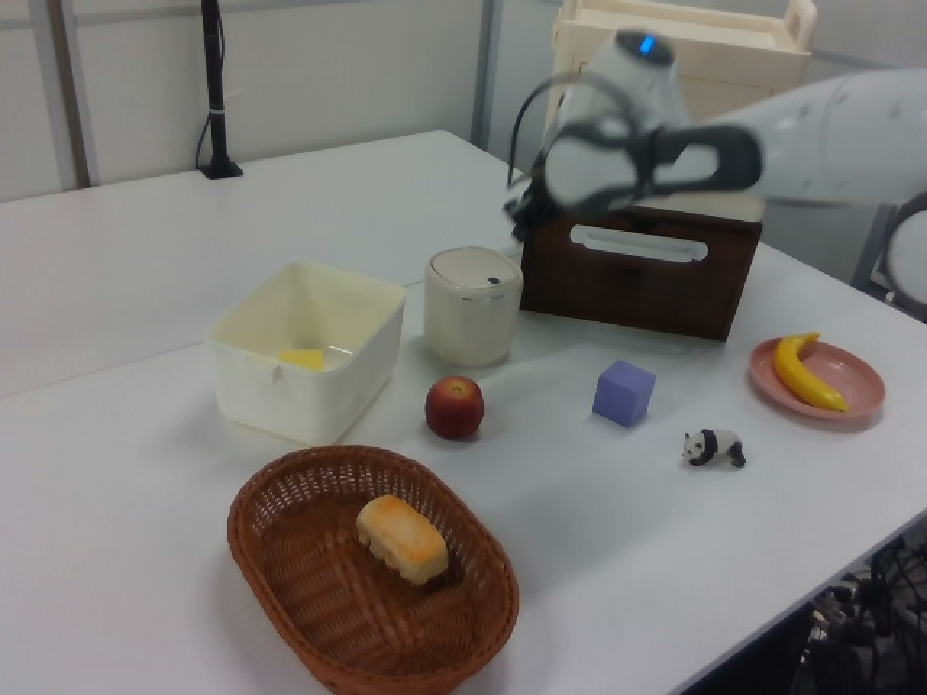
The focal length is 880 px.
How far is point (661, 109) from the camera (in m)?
0.932
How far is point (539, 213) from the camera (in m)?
1.153
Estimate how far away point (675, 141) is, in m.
0.807
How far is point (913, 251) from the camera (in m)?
0.616
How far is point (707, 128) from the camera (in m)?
0.789
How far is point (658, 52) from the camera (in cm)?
93.6
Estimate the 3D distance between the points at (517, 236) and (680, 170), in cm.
42.3
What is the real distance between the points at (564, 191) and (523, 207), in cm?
21.7
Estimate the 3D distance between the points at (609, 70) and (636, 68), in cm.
3.1
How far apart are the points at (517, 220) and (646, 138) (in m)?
0.320
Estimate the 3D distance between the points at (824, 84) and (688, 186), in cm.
13.9
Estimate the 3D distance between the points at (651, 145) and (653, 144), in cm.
0.3
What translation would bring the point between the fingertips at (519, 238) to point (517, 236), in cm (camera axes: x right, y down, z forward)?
-0.3, 0.1, -2.2
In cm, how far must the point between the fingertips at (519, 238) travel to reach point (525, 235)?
2.5
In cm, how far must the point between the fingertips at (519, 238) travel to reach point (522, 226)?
7.2
